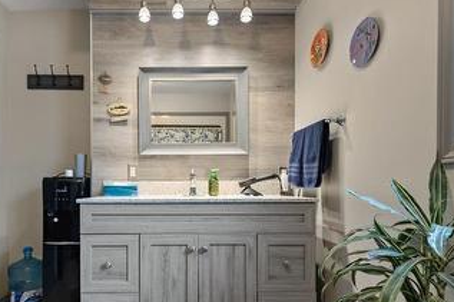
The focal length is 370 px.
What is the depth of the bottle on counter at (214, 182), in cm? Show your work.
Edges: (213, 168), (213, 196)
Actual span ≈ 19.0 cm
Span in the image = 196 - 168 = 28 px
Distance = focal length * actual span / span in the image = 370 * 19.0 / 28 = 251.1 cm
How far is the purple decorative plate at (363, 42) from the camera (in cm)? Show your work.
Edges: (373, 16), (356, 67)
Actual span ≈ 24.1 cm
Span in the image = sqrt((373 - 356)^2 + (67 - 16)^2) = 54 px
Distance = focal length * actual span / span in the image = 370 * 24.1 / 54 = 165.1 cm
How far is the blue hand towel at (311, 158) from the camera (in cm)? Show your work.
Edges: (313, 122), (309, 188)
Actual span ≈ 36.2 cm
Span in the image = sqrt((313 - 309)^2 + (188 - 122)^2) = 66 px
Distance = focal length * actual span / span in the image = 370 * 36.2 / 66 = 202.9 cm
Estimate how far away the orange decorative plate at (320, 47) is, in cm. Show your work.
Edges: (323, 26), (316, 68)
Actual span ≈ 24.5 cm
Span in the image = sqrt((323 - 316)^2 + (68 - 26)^2) = 43 px
Distance = focal length * actual span / span in the image = 370 * 24.5 / 43 = 210.8 cm
